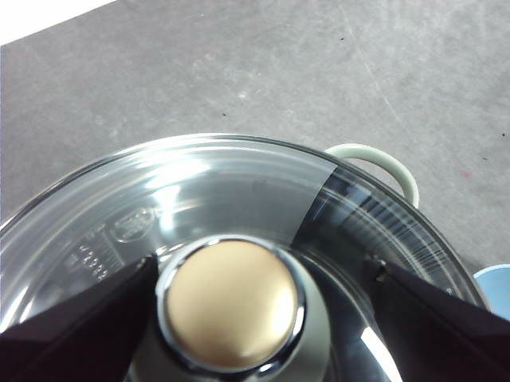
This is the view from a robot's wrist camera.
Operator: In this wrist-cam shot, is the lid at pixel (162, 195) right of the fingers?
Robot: Nope.
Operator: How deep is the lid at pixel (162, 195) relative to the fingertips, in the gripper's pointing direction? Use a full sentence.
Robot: In the gripper's forward direction, the gap from the tips to the lid at pixel (162, 195) measures 7.6 centimetres.
